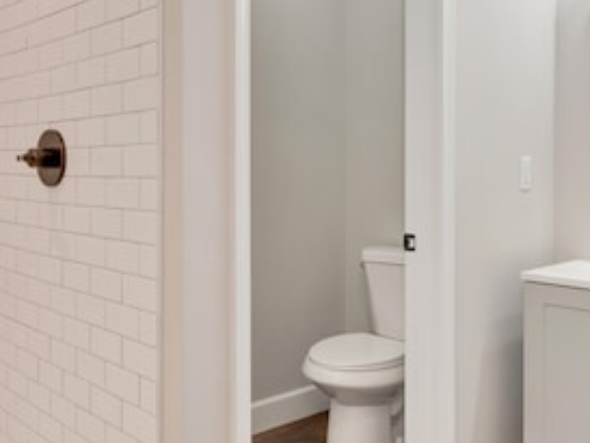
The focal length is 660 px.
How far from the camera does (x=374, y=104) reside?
3390 mm

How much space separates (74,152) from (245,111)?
513 mm

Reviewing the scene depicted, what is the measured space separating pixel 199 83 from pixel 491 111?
52.4 inches

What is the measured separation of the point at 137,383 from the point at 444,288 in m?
1.11

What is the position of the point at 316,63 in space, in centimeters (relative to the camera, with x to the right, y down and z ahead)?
(9, -79, 333)

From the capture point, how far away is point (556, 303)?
2.37 m

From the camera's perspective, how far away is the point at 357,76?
345 cm

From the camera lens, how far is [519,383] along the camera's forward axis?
270cm

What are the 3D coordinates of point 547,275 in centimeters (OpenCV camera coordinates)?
(83, 17, 241)

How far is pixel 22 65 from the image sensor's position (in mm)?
1954

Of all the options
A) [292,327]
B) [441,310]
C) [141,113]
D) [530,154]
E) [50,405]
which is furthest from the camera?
[292,327]

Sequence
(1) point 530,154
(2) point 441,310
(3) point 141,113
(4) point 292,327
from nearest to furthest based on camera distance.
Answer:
1. (3) point 141,113
2. (2) point 441,310
3. (1) point 530,154
4. (4) point 292,327

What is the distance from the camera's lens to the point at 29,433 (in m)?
2.01

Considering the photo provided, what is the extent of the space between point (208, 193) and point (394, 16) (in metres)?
2.12

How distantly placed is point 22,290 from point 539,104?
2.03 meters

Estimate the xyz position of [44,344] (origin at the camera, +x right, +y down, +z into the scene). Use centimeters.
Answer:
(-75, 37, 192)

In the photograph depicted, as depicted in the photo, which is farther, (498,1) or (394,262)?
(394,262)

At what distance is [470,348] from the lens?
95.3 inches

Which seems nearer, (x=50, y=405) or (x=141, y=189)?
(x=141, y=189)

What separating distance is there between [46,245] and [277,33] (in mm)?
1690

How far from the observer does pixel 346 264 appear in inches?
140

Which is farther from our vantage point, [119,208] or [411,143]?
[411,143]

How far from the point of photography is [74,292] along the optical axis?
1.78 m
